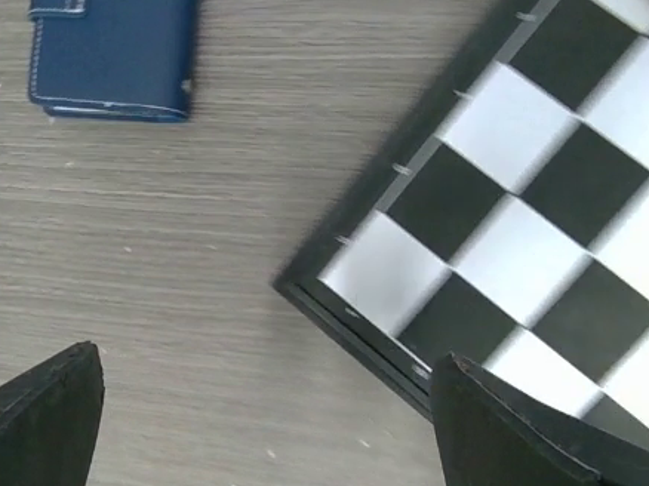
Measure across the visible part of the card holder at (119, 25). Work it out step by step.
Physical span: about 7.8 cm
Edges: (32, 22), (195, 29)
Span in the image = sqrt((195 - 32)^2 + (29 - 22)^2) = 163 px
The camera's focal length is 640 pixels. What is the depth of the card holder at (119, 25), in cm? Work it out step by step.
Depth = focal length * physical span / span in the image = 640 * 7.8 / 163 = 30.6 cm
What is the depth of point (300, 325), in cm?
30.1
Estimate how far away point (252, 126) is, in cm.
30.2
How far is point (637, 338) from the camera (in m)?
0.23
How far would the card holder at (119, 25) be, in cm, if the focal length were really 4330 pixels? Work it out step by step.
Depth = focal length * physical span / span in the image = 4330 * 7.8 / 163 = 207.2 cm
